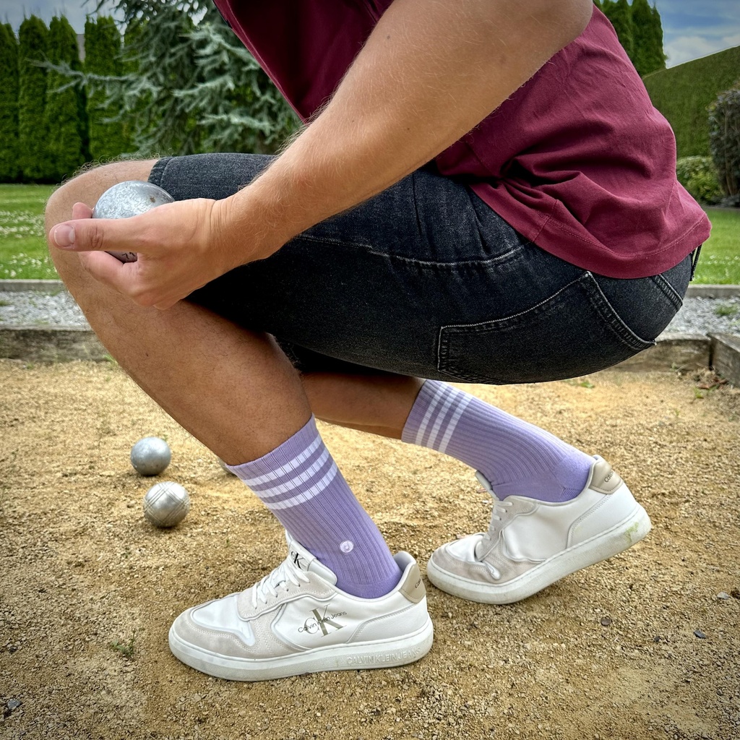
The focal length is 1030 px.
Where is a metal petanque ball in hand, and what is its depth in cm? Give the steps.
Location: (129, 205)
Endpoints: (108, 253), (151, 183)
Apparent size = √((151 − 108)² + (253 − 183)²) = 82 px
Actual size ≈ 7.6 cm
Distance from the camera = focal length × actual size / apparent size = 1030 × 7.6 / 82 = 95.5 cm
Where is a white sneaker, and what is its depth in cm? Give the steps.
Location: (305, 624)
Endpoints: (170, 637), (427, 613)
Apparent size = √((427 − 170)² + (637 − 613)²) = 258 px
Actual size ≈ 27.5 cm
Distance from the camera = focal length × actual size / apparent size = 1030 × 27.5 / 258 = 109.8 cm
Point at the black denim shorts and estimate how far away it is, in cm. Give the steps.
Location: (428, 287)
Endpoints: (154, 180), (657, 332)
Apparent size = √((657 − 154)² + (332 − 180)²) = 525 px
Actual size ≈ 49.6 cm
Distance from the camera = focal length × actual size / apparent size = 1030 × 49.6 / 525 = 97.3 cm
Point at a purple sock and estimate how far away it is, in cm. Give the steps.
Location: (496, 444)
Endpoints: (414, 405), (584, 485)
Apparent size = √((584 − 414)² + (485 − 405)²) = 188 px
Actual size ≈ 22.0 cm
Distance from the camera = focal length × actual size / apparent size = 1030 × 22.0 / 188 = 120.5 cm
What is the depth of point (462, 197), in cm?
97.1
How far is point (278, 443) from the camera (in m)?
1.035
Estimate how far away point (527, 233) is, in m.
0.951
